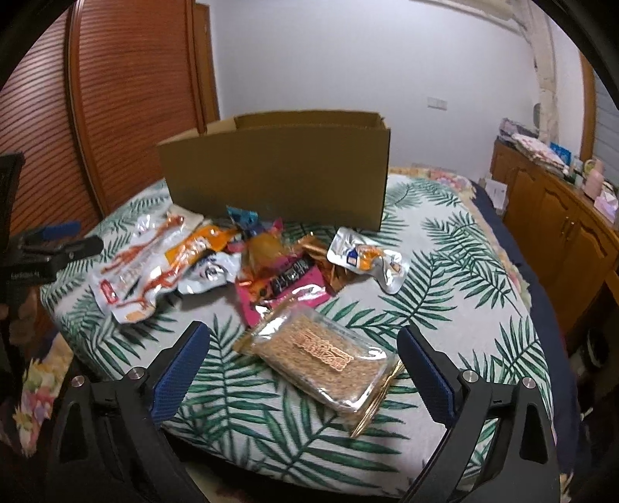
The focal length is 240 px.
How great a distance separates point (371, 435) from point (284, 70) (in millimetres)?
2231

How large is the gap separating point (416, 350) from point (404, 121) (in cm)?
206.9

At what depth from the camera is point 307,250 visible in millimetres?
219

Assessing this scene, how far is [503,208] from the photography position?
1.331m

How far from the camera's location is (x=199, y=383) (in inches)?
5.47

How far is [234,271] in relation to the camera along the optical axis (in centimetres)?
20.4

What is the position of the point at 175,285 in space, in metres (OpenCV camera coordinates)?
(-0.117, 0.026, 0.196)

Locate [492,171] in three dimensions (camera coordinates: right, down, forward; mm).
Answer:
(1675, -753, 1504)

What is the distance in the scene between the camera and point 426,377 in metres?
0.078

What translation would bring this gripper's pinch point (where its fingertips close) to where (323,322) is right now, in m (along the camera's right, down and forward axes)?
(0.013, 0.009, 0.030)

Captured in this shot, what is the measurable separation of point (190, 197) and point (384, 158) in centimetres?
26.4

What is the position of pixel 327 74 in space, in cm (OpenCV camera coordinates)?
(19.7, -148.4, 151.6)

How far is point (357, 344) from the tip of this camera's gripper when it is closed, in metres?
0.042

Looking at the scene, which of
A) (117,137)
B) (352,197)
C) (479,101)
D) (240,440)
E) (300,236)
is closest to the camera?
(240,440)

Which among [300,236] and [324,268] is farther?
[300,236]

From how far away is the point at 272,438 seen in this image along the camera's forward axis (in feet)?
0.365

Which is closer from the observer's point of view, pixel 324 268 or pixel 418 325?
pixel 418 325

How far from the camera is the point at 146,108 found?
710 millimetres

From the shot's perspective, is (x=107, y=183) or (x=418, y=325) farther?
(x=107, y=183)

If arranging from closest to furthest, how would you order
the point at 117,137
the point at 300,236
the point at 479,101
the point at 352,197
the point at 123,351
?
the point at 123,351 → the point at 352,197 → the point at 300,236 → the point at 117,137 → the point at 479,101

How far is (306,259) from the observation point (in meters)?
0.218

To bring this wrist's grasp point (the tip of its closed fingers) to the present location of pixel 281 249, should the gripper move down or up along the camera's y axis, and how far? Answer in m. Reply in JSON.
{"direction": "up", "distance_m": 0.043}

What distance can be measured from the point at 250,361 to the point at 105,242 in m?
0.352

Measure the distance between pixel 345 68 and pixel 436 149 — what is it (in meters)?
1.027

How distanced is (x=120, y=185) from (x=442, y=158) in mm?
2250

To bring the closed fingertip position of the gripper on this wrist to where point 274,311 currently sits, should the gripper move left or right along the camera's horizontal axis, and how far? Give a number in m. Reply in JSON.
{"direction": "left", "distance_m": 0.022}

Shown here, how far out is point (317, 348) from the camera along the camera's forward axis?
0.143m
